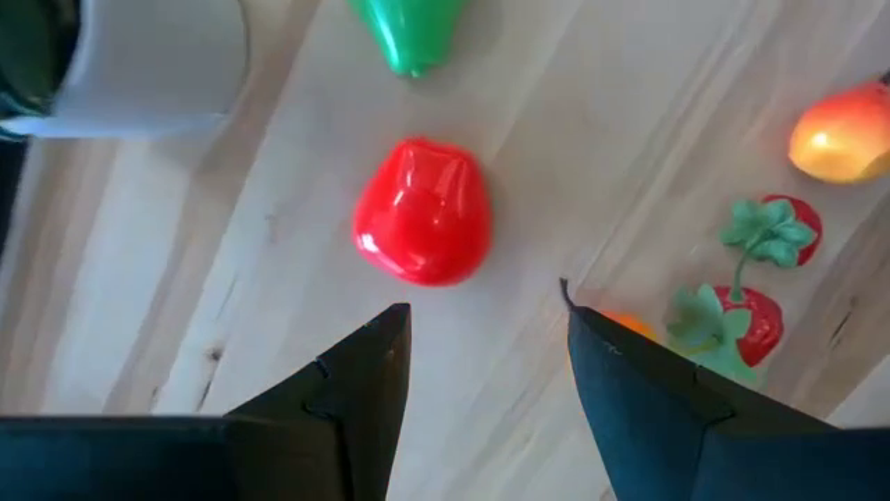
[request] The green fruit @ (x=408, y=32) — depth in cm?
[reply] 15.7 cm
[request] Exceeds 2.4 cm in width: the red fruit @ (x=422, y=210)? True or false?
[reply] true
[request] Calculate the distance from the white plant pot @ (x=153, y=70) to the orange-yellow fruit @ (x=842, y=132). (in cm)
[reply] 21.6 cm
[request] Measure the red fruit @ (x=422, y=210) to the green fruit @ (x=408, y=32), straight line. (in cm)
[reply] 6.3 cm
